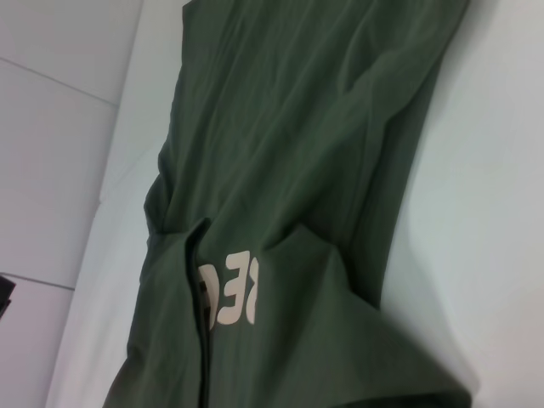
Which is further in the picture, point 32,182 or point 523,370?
point 32,182

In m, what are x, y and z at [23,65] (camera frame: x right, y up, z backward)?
(-0.491, 0.275, -1.009)

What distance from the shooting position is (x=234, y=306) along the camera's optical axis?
0.377m

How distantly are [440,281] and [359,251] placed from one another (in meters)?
0.049

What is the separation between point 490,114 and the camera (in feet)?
0.768

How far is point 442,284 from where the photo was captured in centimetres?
22.9

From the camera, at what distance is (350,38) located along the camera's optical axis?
0.345 m

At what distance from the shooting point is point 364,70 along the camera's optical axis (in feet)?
1.036

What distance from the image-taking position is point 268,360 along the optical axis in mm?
277

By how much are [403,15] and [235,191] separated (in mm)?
176

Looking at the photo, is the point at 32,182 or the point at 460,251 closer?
the point at 460,251

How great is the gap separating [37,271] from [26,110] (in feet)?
1.021

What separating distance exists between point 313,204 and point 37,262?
2.586ft

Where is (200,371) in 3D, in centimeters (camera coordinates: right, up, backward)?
(-5.6, -11.9, -37.6)

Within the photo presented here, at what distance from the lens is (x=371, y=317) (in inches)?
9.32

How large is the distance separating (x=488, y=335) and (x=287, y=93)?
0.827 ft

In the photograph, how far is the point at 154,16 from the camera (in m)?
1.033

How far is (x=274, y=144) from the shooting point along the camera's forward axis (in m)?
0.380

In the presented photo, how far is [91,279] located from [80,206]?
0.216 m

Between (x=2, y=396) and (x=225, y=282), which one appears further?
(x=2, y=396)

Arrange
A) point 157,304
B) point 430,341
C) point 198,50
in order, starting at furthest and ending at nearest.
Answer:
point 198,50
point 157,304
point 430,341

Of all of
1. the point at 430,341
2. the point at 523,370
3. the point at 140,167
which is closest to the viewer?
the point at 523,370

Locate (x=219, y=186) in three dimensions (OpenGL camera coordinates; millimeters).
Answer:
(-52, 18, -466)
